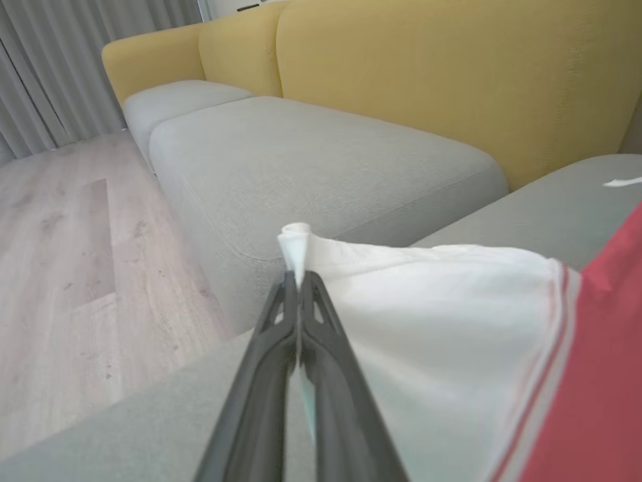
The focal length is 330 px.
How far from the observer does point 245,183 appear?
612 millimetres

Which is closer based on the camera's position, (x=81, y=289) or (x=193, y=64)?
(x=81, y=289)

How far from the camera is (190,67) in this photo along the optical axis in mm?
2216

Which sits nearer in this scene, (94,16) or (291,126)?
(291,126)

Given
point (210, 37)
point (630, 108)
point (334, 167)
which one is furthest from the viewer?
point (210, 37)

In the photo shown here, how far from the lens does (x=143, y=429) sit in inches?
9.23

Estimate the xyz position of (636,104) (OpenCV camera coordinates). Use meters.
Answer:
(0.653, -0.283, 0.700)

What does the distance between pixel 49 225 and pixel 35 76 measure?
6.195 feet

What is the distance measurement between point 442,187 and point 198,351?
62.3 cm

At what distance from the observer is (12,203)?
5.509 ft

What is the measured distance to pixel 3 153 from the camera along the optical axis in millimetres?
2440

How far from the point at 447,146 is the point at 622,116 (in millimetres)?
363

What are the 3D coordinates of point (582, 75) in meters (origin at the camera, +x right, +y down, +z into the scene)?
(0.434, -0.274, 0.565)

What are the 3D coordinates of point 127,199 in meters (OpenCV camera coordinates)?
(-0.935, -0.200, 1.512)

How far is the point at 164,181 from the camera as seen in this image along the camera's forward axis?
97.5 cm

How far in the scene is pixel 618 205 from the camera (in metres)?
0.399

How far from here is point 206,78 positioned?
2.247 m

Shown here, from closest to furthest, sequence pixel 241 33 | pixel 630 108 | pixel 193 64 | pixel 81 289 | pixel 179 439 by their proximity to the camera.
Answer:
pixel 179 439, pixel 630 108, pixel 81 289, pixel 241 33, pixel 193 64

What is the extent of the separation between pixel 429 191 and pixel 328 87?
722 millimetres

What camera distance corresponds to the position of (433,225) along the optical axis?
556 mm

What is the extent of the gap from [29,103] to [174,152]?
259.0 centimetres

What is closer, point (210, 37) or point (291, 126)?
point (291, 126)

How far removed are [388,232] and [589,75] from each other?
17.13 inches
